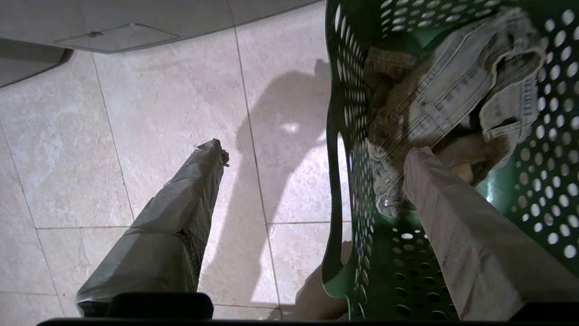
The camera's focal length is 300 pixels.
(1) For the log: distance between the surface at (x=555, y=132) and the crumpled grey-beige clothes seen at (x=448, y=90)?
Solution: 13.7 cm.
(2) For the log: distance between the surface at (x=70, y=160) and the surface at (x=524, y=106)?
Solution: 96.9 cm.
(3) For the log: distance between the surface at (x=280, y=203) and the surface at (x=72, y=283)?
Solution: 71.4 cm.
(4) For the log: distance between the surface at (x=90, y=132) and the surface at (x=555, y=199)?
Solution: 91.9 cm.
(5) What's the z-distance of the crumpled grey-beige clothes seen at (x=448, y=90) from the camera?
Solution: 41.4 cm.
(6) Can you tell how far the surface at (x=72, y=283) is from the camera?
Solution: 87.3 cm.
(7) Need the farther of the surface at (x=555, y=199) and the surface at (x=90, y=132) from the camera.
Solution: The surface at (x=90, y=132).
(8) Distance of the surface at (x=524, y=106) from the lens?
Solution: 39.3 cm.
